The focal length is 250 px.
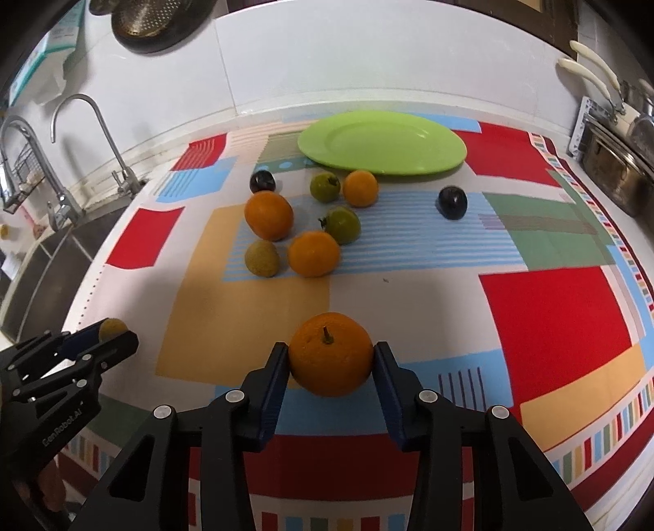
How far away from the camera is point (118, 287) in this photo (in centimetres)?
19.4

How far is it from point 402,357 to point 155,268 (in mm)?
231

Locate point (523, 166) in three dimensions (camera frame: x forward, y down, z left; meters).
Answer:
(0.266, -0.172, -0.290)

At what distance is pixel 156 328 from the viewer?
16.4 cm

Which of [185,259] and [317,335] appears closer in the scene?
[317,335]

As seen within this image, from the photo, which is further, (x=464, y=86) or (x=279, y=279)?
(x=464, y=86)

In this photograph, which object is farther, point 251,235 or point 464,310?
point 251,235

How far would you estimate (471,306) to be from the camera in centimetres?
15.3

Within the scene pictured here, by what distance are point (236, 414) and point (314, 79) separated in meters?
0.45

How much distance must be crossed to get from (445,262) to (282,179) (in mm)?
194

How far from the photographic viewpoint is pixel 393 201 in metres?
0.22

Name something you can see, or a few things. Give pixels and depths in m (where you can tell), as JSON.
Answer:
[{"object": "yellow-green lemon", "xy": [262, 257], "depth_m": 0.170}, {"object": "patterned cloth", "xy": [552, 311]}, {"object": "green plate", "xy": [382, 143], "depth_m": 0.294}, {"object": "orange", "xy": [331, 354], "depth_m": 0.097}]

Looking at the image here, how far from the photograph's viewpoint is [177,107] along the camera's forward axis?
0.32m

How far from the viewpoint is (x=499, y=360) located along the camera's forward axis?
0.419ft

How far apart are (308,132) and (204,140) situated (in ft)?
0.70

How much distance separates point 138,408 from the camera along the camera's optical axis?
0.410 feet

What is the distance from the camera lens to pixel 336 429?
0.388ft

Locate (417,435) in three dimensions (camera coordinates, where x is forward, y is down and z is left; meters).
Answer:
(0.061, 0.045, -0.026)
